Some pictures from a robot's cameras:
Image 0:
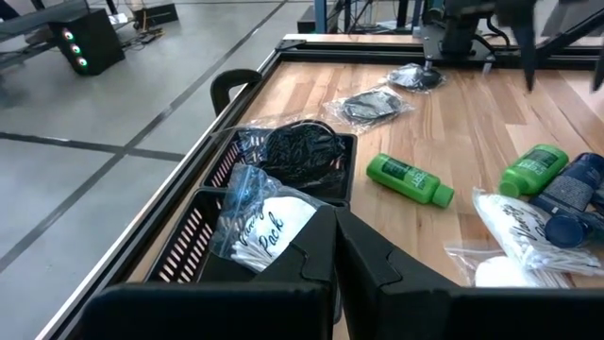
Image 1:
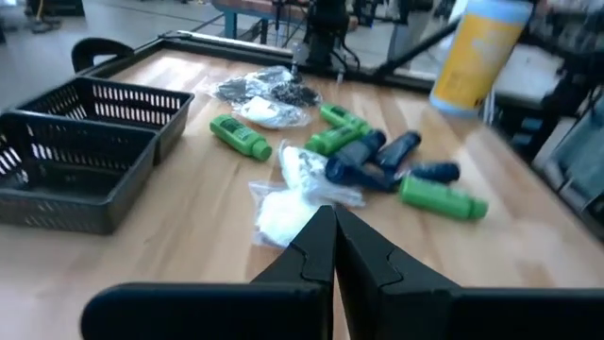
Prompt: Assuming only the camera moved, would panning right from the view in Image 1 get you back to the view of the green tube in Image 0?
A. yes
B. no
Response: B. no

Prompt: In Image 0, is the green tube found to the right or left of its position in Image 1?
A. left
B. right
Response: B. right

